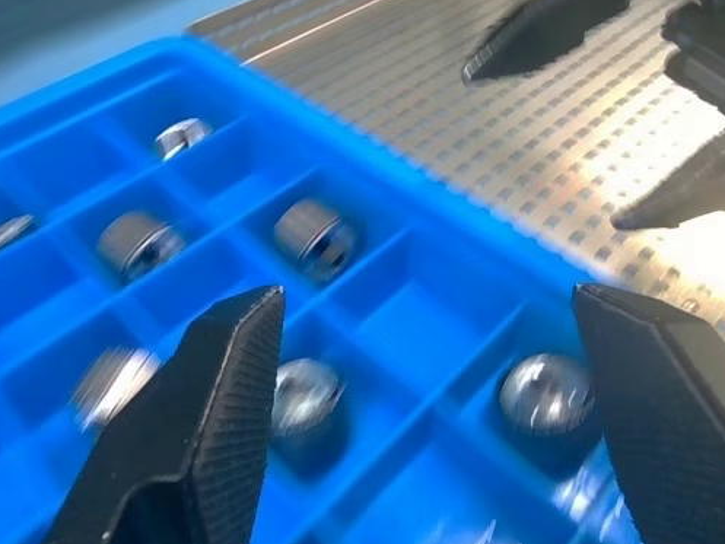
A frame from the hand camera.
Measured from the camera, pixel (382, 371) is 8.2 inches away.
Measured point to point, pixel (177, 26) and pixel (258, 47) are 3.2 inches apart.
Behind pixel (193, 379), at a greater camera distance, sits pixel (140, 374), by 5.1 inches.
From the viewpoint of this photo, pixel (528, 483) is 7.0 inches away.
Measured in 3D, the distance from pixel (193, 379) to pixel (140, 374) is 5.6 inches.
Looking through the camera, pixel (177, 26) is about 17.7 inches away.
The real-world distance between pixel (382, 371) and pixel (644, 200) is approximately 4.1 inches.
